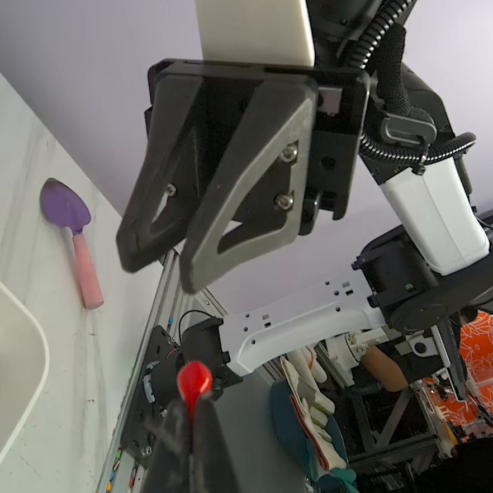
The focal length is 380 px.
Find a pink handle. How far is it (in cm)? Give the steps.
Pixel: (84, 262)
Endpoints: (74, 234), (95, 307)
Span in pixels = √((95 − 74)² + (307 − 234)²) = 76 px
True span ≈ 10.5 cm
Distance from the camera = focal length × true span ÷ span in pixels = 380 × 10.5 ÷ 76 = 52.5 cm
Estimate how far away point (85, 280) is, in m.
0.537
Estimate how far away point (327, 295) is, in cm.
45.3
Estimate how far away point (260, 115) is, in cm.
14.2
